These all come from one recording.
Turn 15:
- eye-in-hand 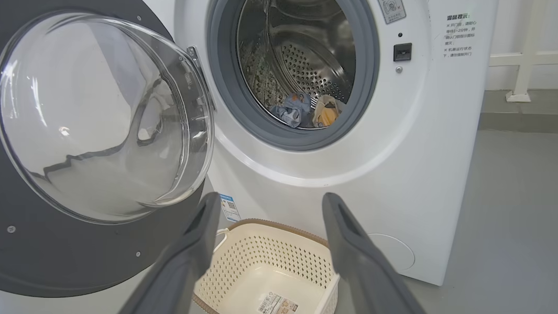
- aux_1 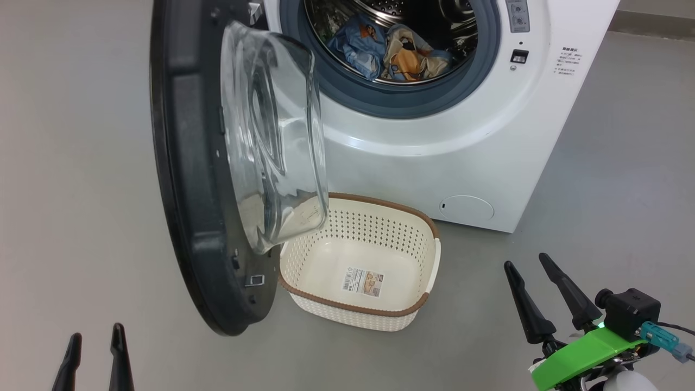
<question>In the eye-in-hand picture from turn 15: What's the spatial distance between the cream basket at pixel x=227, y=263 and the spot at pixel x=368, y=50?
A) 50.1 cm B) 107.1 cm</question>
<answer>A) 50.1 cm</answer>
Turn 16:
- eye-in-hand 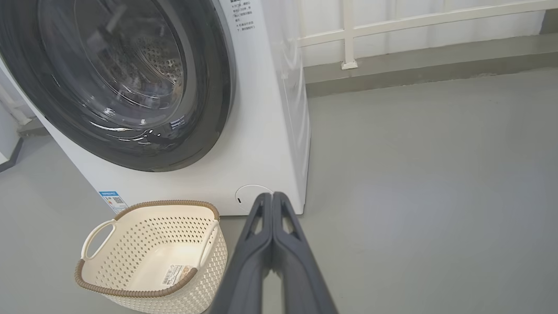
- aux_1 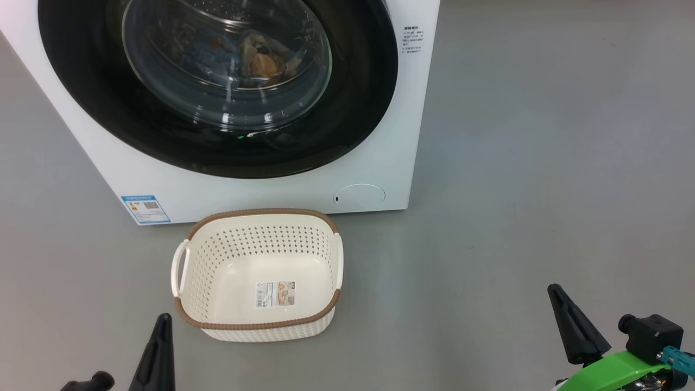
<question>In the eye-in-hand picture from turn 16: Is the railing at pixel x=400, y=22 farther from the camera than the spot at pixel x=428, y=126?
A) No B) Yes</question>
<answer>B) Yes</answer>
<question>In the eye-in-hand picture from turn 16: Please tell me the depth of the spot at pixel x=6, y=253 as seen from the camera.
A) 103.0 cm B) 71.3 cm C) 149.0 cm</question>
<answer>B) 71.3 cm</answer>
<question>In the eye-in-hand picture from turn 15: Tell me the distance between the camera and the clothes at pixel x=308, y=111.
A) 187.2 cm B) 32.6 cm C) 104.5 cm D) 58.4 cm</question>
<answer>D) 58.4 cm</answer>
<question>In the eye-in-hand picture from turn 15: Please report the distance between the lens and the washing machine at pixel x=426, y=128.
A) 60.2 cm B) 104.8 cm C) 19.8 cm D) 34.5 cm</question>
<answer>D) 34.5 cm</answer>
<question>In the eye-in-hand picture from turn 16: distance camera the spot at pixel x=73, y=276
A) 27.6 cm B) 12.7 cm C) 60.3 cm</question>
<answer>C) 60.3 cm</answer>
